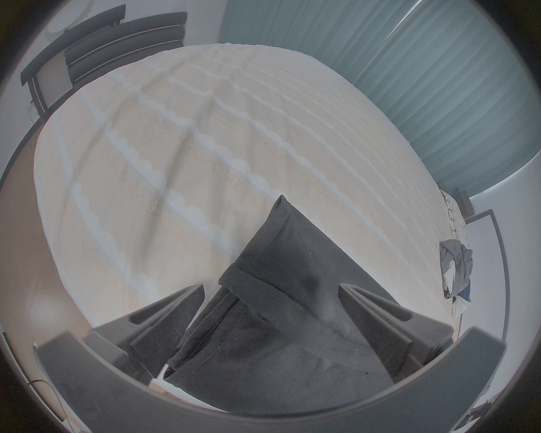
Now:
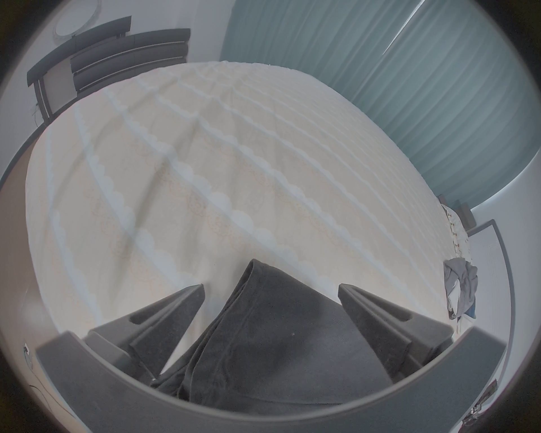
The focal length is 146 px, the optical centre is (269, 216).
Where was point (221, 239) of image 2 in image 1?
[244, 197]
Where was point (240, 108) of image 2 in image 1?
[249, 87]
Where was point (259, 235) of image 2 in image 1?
[275, 195]
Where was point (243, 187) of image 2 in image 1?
[259, 156]
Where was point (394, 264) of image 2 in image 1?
[391, 233]
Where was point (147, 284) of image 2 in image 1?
[178, 237]
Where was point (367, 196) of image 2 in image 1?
[366, 171]
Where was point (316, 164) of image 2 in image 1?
[321, 140]
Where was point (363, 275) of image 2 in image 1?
[363, 237]
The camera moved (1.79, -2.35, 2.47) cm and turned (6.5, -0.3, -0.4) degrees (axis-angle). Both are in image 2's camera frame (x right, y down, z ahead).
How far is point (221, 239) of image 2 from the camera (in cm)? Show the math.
Match in image 1: (244, 197)
Lens distortion: small
Corrected for the turn = (244, 197) rotated by (-6.5, 0.3, 0.4) degrees = (245, 214)
Disparity in y = 214 - 239 = -25 px
Pixels from centre = 214 - 216 = -2 px
Depth = (focal length × move down - pixels from centre × move ahead) / disparity = (146 × (-2.35) - (-2) × 2.47) / (-25) = (-343.1 - (-4.94)) / (-25) = -338.16 / (-25) = 13.5 cm
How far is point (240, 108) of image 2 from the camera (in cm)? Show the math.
Match in image 1: (249, 87)
Lens distortion: too large to triangulate
Depth ≈ 23.6 cm
